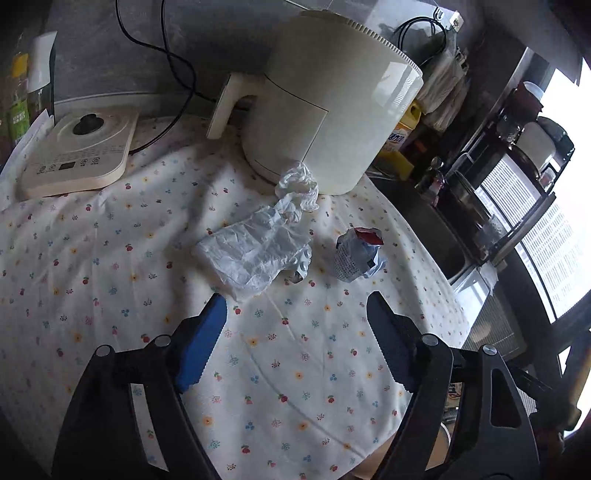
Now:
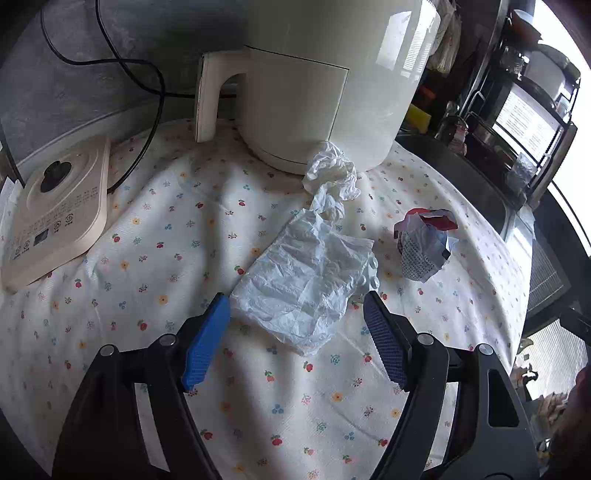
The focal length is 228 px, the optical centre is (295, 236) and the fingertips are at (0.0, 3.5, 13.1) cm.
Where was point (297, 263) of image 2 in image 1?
[250, 236]
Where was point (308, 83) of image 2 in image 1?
[296, 116]
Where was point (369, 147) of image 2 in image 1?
[339, 176]
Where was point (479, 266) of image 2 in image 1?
[412, 291]
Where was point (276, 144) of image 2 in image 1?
[262, 155]
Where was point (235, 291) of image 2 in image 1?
[202, 241]
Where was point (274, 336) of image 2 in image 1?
[218, 276]
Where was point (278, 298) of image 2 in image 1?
[229, 252]
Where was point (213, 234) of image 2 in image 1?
[199, 204]
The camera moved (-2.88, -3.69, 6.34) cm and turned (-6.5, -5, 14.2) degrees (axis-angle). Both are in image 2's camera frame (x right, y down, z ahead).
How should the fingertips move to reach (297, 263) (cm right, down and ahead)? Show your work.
In image 1: (250, 236)
Lens distortion: small
Corrected for the turn = (250, 236) rotated by (6.5, 5, -14.2) degrees = (268, 219)
Parallax in y = 219 - 263 = -44 px
Pixels from centre = 219 - 236 = -17 px
Depth = (focal length * move down - pixels from centre * move ahead) / parallax = (228 * (-3.69) - (-17) * 6.34) / (-44) = (-841.32 - (-107.78)) / (-44) = -733.54 / (-44) = 16.7 cm
Right of the camera = (x - centre x) * depth / focal length = (297 - 295) * 16.7 / 228 = 0.1 cm
Down from the camera = (y - centre y) * depth / focal length = (263 - 236) * 16.7 / 228 = 2.0 cm
Offset = (right, down, depth) - fingertips = (0.1, 2.0, 16.7) - (0.0, 3.5, 13.1) = (0.1, -1.5, 3.6) cm
Between the fingers? no
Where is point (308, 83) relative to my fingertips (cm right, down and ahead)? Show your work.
In image 1: (296, 116)
Lens distortion: too large to triangulate
Depth ≈ 16.7 cm
Right of the camera ≈ 1.2 cm
Down from the camera ≈ -13.4 cm
Offset = (right, down, depth) - fingertips = (1.2, -13.4, 16.7) - (0.0, 3.5, 13.1) = (1.2, -16.9, 3.6) cm
Between the fingers? no
